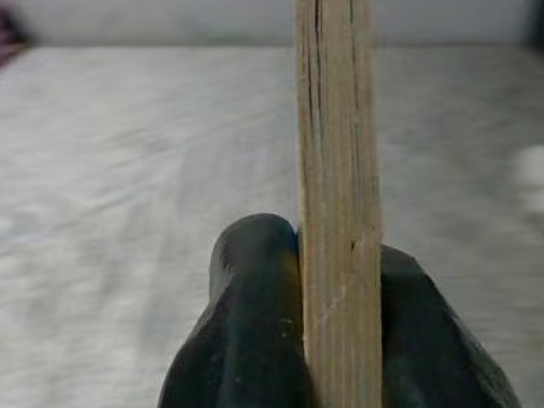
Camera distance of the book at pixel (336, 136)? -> 6.9 cm
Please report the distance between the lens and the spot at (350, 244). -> 6.6 cm
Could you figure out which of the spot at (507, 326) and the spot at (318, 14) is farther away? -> The spot at (507, 326)
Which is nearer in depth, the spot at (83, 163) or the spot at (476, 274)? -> The spot at (476, 274)
